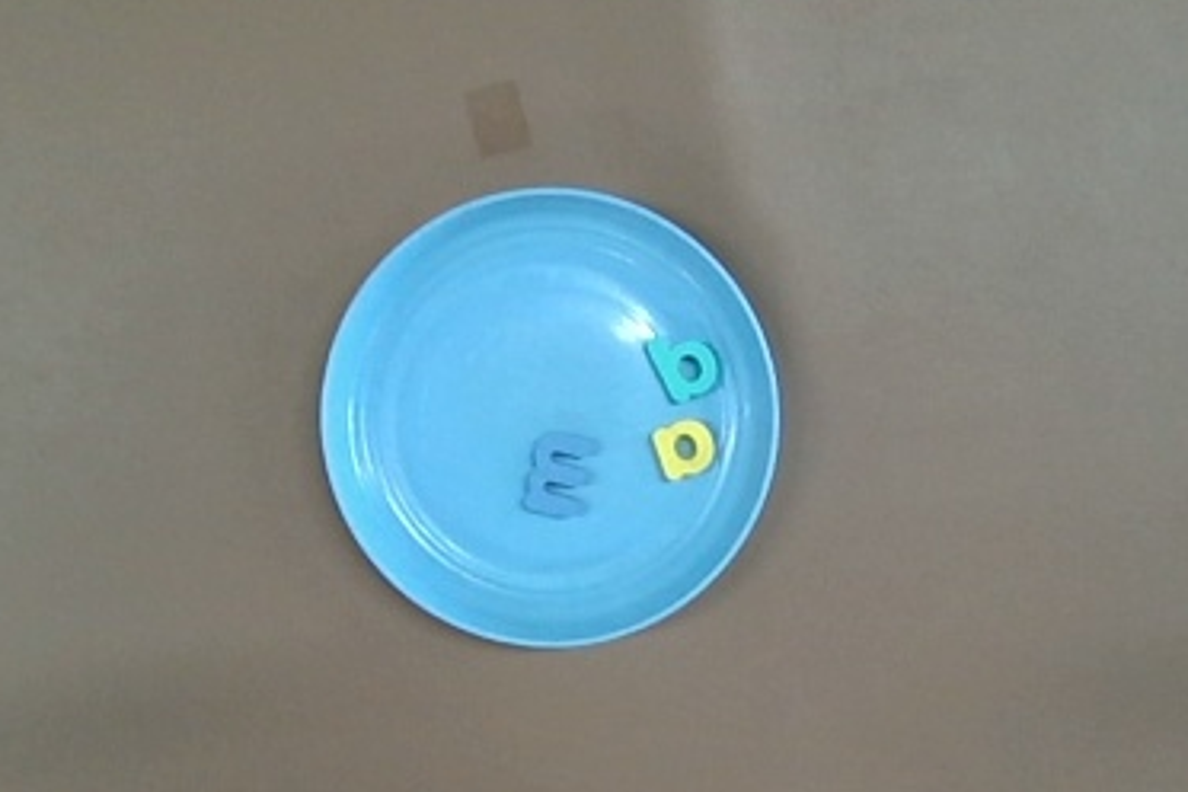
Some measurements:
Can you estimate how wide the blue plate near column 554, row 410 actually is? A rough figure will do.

About 197 millimeters.

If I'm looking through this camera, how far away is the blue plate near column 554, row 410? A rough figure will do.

About 553 millimeters.

